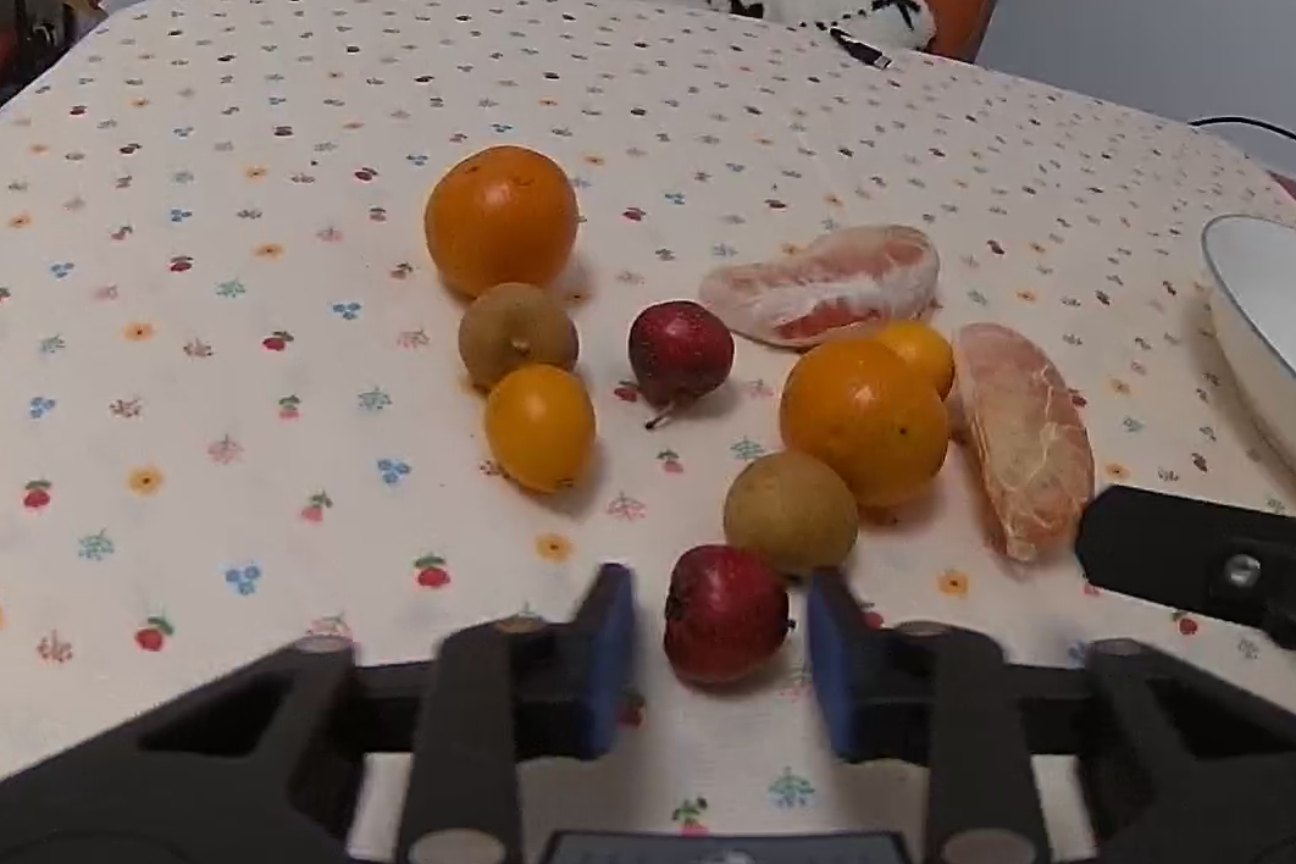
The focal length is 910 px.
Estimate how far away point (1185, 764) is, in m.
0.067
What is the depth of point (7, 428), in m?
0.156
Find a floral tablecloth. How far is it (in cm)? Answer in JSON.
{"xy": [125, 288], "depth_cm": 20.1}
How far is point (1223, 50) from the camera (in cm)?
114.1
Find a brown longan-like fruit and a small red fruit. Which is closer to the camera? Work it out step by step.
Brown longan-like fruit: at (792, 511), depth ≈ 17.5 cm
Small red fruit: at (724, 616), depth ≈ 15.3 cm
Compare the depths: 15.3 < 17.5
Answer: small red fruit
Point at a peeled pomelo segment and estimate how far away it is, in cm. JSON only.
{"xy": [1026, 455], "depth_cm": 20.3}
